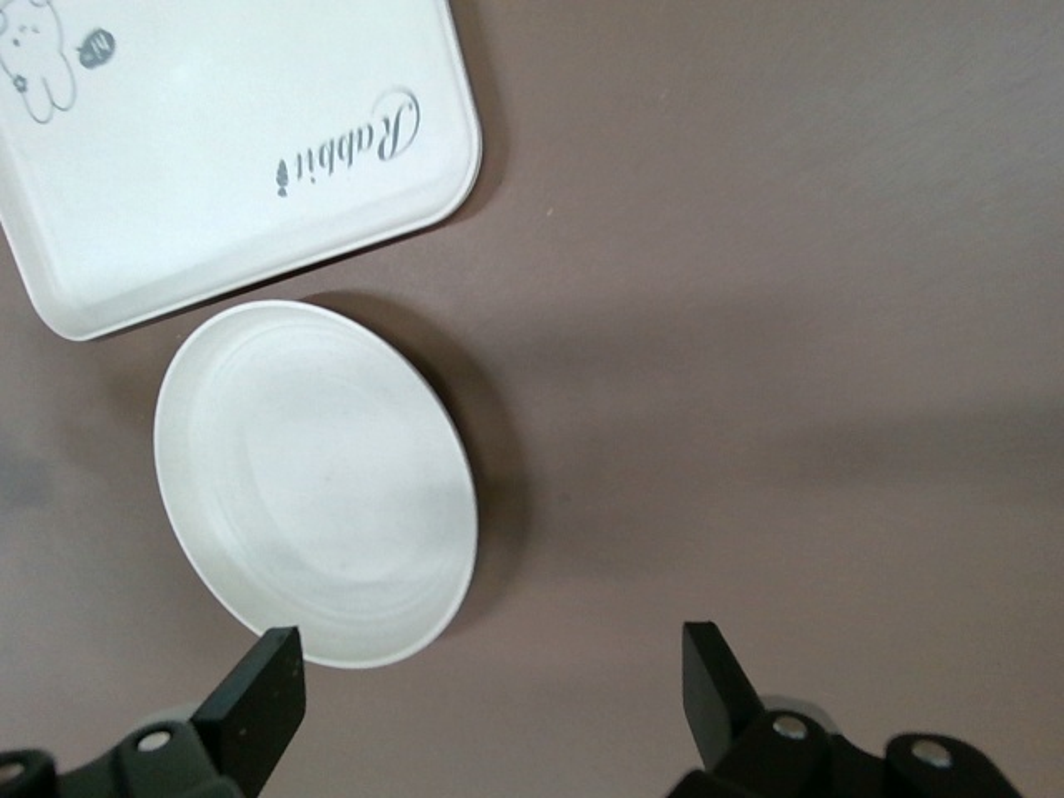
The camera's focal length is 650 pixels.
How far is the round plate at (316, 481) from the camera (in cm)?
33.3
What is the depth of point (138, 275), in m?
0.368
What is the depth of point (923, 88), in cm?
22.6
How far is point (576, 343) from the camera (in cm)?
29.2
